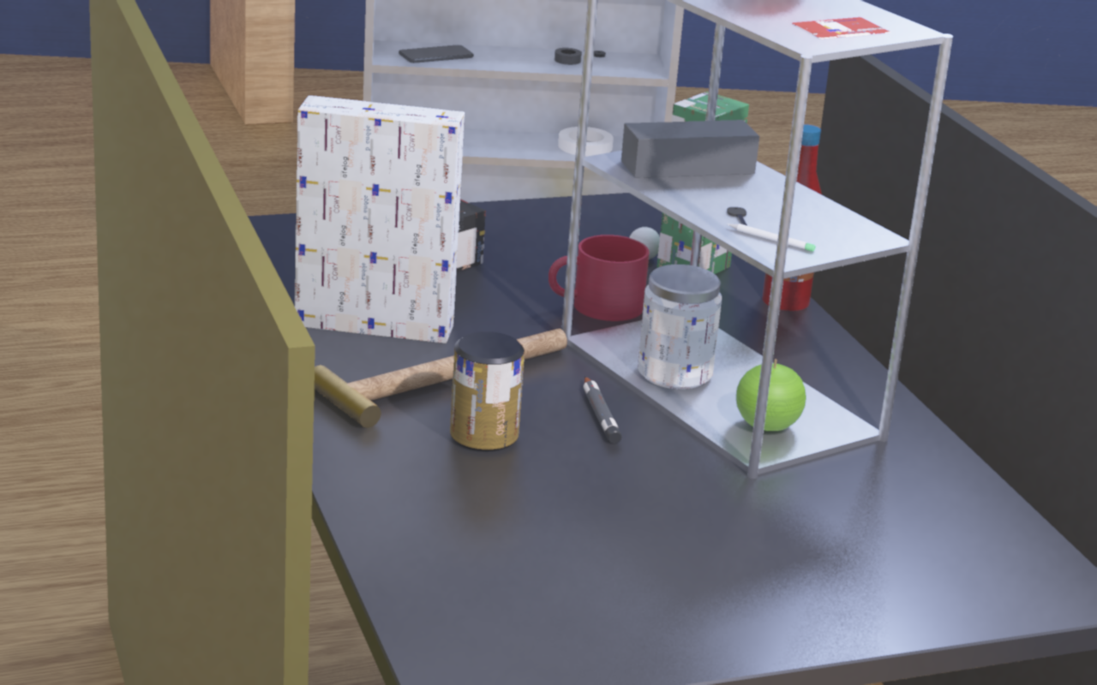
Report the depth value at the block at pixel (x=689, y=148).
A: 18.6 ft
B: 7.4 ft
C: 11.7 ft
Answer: B
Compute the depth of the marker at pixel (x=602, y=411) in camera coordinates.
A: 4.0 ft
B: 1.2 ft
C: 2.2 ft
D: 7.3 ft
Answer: D
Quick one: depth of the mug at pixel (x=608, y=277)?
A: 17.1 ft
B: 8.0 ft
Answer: B
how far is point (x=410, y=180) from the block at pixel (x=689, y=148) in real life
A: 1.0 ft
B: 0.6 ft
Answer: A
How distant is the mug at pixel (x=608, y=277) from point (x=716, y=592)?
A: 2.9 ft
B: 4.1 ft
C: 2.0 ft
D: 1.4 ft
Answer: C
